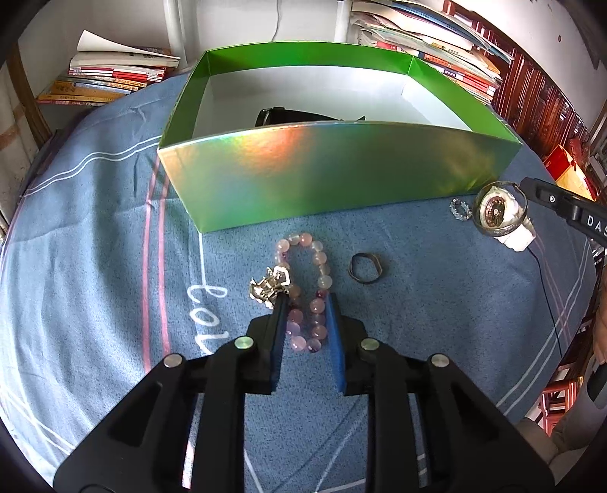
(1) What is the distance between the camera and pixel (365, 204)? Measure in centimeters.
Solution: 16.2 cm
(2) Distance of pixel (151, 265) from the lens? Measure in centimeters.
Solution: 13.6 cm
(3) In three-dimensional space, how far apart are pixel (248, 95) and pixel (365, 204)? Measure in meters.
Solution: 0.206 m
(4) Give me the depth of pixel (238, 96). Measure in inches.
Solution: 9.4 in
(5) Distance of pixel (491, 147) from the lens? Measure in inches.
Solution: 4.9 in
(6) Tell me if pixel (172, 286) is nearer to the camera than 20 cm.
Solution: Yes
